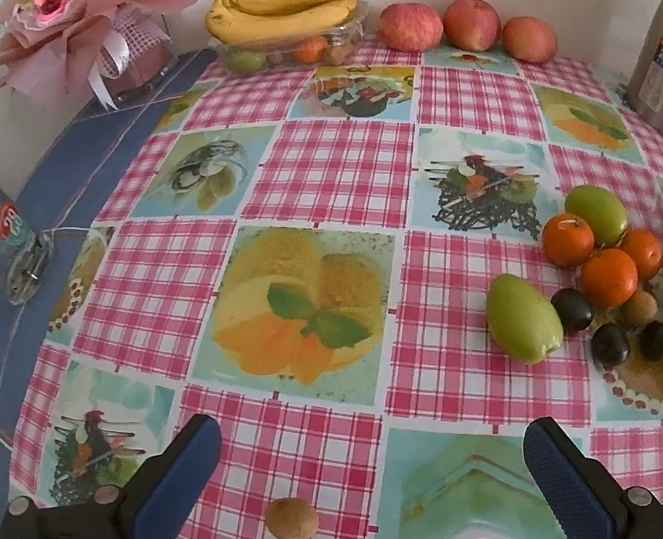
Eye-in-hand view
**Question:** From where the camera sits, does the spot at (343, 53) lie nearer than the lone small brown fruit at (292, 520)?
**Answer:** No.

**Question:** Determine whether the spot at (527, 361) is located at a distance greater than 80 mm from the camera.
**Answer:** Yes.

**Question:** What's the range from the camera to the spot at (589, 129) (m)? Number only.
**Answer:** 0.288

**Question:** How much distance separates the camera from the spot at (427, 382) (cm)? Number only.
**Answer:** 18.9

